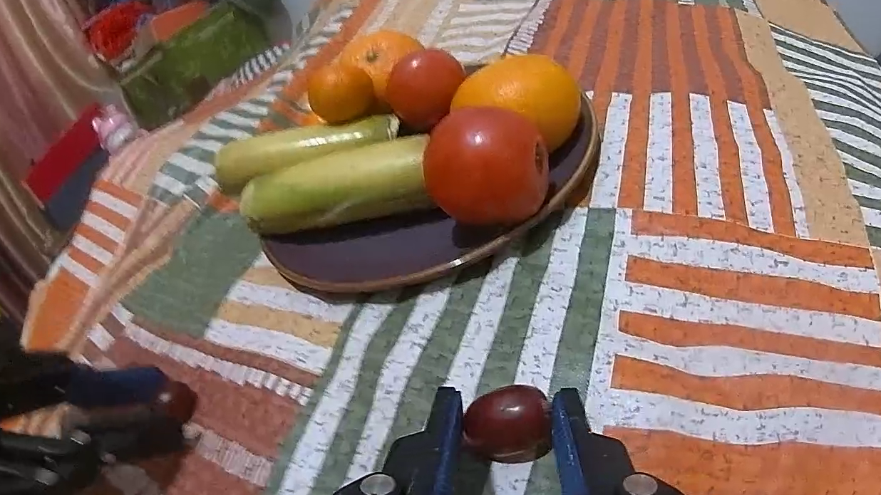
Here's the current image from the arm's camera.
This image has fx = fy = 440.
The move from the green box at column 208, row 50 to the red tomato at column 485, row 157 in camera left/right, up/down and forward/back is 983 millimeters to the right, 775 millimeters down and 908 millimeters back.
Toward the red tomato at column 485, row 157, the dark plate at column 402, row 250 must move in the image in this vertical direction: up.
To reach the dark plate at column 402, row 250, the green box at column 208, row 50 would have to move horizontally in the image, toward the right.
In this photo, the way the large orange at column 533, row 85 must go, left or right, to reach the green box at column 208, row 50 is left.
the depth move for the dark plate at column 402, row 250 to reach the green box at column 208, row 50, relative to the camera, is farther
